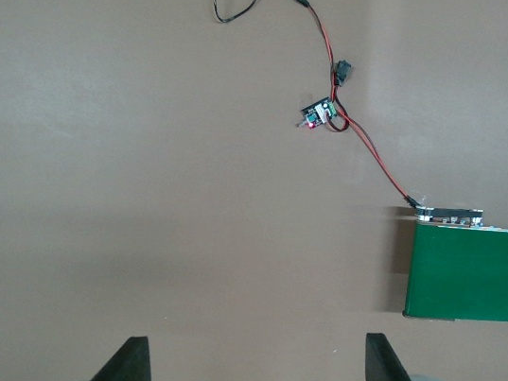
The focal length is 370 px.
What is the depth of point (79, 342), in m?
0.635
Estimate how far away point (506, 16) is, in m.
0.597
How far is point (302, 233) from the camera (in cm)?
62.9
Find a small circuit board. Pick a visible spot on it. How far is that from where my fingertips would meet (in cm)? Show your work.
Where the fingertips would meet: pixel (260, 343), depth ≈ 16.4 cm
Small circuit board: pixel (319, 112), depth ≈ 59.3 cm
Ahead = object depth − fingertip depth = 59.3 − 16.4 = 42.9 cm
Right of the fingertips ≈ 6.9 cm
Down from the fingertips ≈ -21.1 cm
Total distance = √(ahead² + right² + down²) = √(42.9² + 6.9² + (-21.1)²) = 48.3 cm
